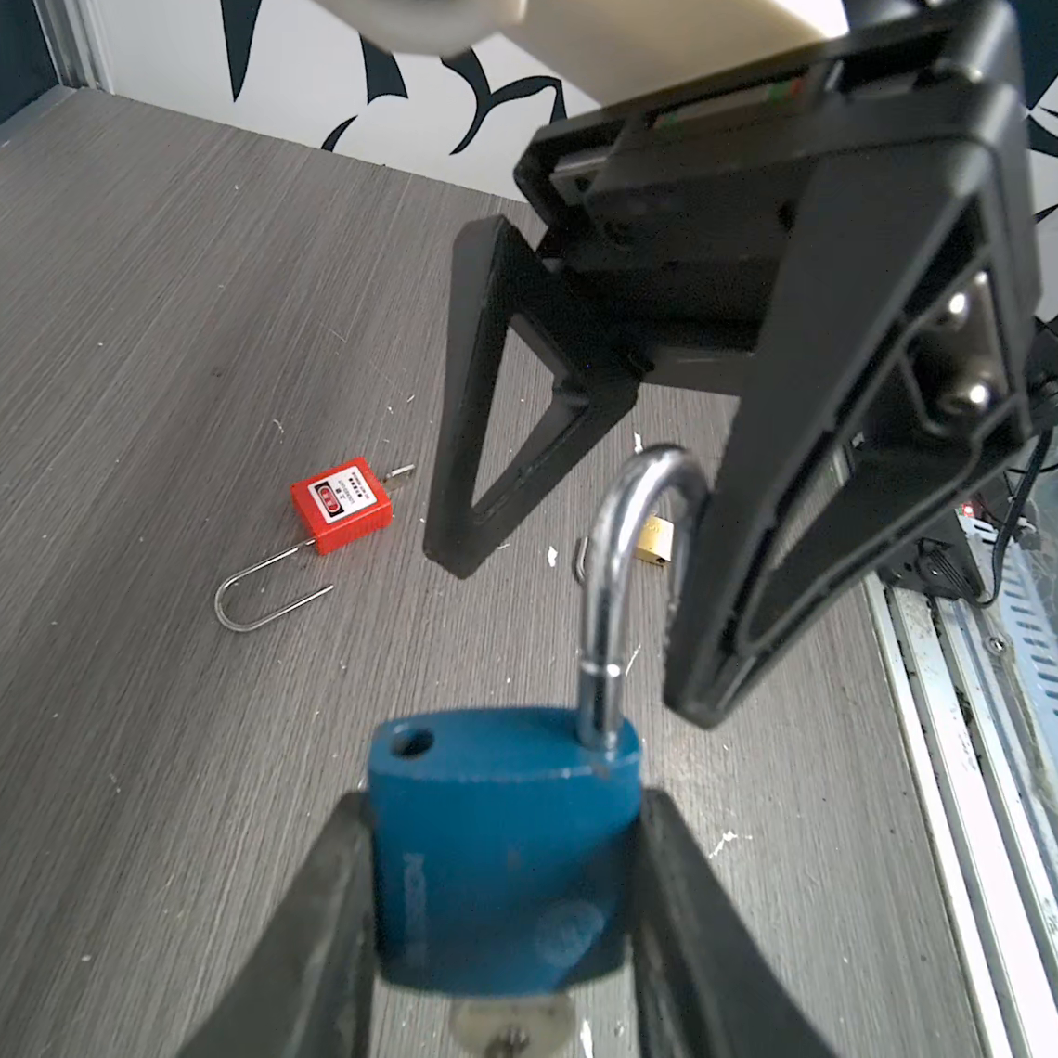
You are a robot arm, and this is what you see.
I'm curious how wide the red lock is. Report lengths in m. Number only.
0.047
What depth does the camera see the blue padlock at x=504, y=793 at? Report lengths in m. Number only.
0.081
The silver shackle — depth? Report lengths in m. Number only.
0.094
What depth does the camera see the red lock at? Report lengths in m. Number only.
0.352
